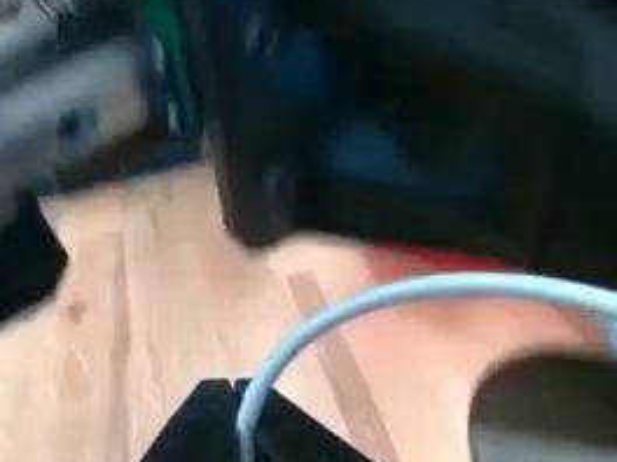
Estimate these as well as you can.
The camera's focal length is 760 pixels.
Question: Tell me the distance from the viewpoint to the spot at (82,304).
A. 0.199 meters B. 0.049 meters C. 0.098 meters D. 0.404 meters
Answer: D

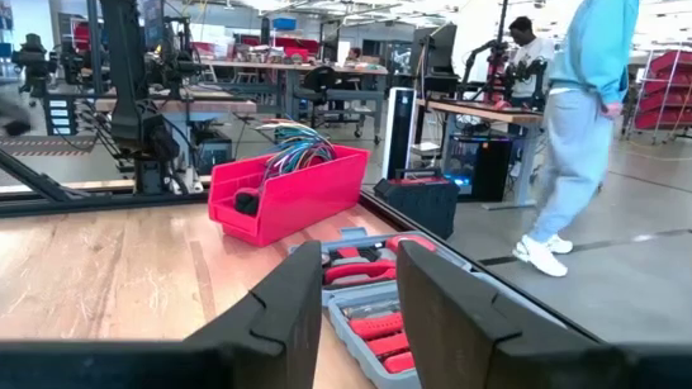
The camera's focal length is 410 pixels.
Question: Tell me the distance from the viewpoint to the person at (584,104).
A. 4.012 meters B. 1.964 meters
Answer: B

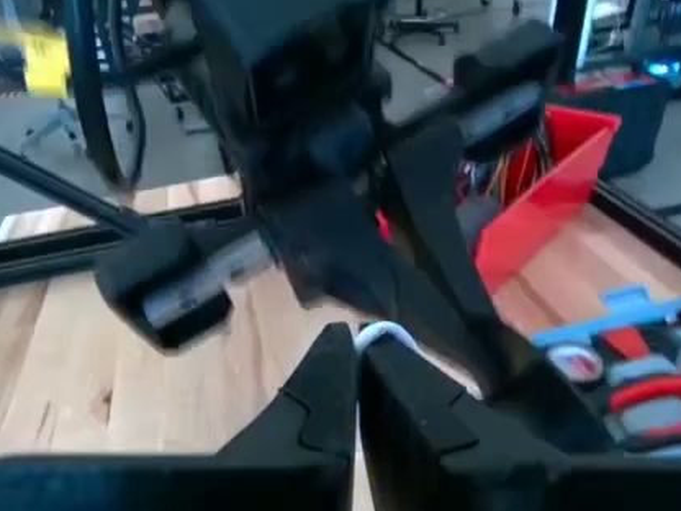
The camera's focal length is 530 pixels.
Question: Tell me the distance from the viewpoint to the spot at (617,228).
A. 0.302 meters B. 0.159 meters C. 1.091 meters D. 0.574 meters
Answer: D

